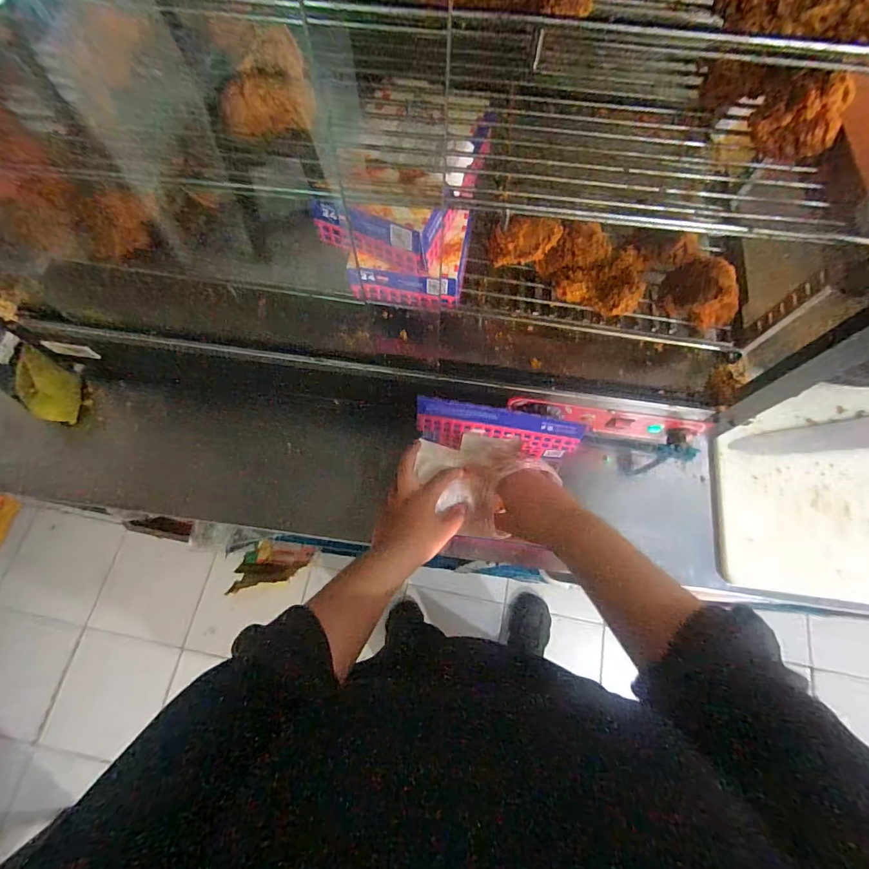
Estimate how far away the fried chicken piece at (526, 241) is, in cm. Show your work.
Edges: (489, 239), (560, 239)
Physical size ≈ 7.6 cm
Size in the image = 560 - 489 = 71 px
Focal length ≈ 440 px
Distance = focal length × physical size / size in the image = 440 × 7.6 / 71 = 47.1 cm
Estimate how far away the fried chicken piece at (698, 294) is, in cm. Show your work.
Edges: (656, 294), (739, 294)
Physical size ≈ 8.6 cm
Size in the image = 739 - 656 = 83 px
Distance = focal length × physical size / size in the image = 440 × 8.6 / 83 = 45.6 cm
